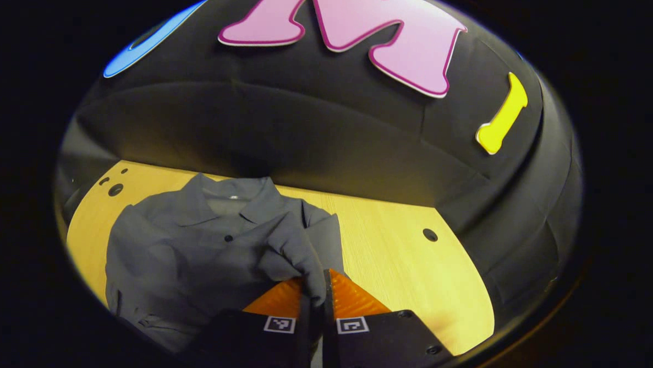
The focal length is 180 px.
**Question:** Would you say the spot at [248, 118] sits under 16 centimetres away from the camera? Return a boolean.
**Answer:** false

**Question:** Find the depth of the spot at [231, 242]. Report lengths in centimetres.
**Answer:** 22.5 centimetres

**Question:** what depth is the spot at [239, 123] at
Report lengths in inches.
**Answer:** 9.8 inches

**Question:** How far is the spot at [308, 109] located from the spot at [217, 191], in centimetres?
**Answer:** 25.3 centimetres

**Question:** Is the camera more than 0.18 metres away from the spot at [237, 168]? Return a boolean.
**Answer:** true

